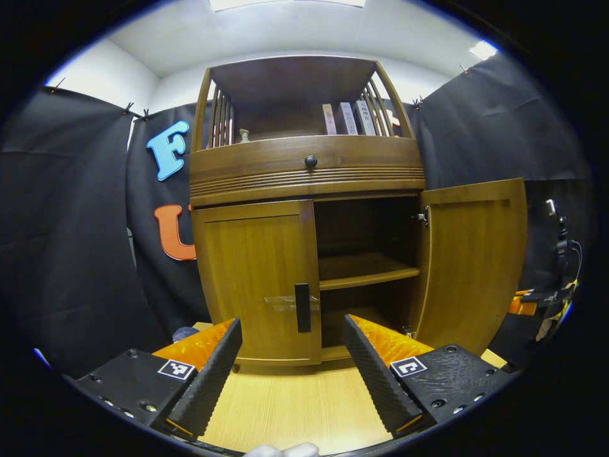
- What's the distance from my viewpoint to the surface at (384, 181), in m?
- Maybe 0.390 metres.
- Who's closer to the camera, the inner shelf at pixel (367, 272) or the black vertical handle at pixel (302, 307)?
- The black vertical handle, it seems.
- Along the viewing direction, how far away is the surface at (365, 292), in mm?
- Around 763 millimetres.
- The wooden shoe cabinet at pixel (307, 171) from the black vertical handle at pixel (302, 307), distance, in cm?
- Around 31.5 centimetres, point to point.
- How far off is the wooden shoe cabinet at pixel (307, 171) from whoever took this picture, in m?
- It's about 0.388 metres away.
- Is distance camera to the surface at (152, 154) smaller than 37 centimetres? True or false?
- false
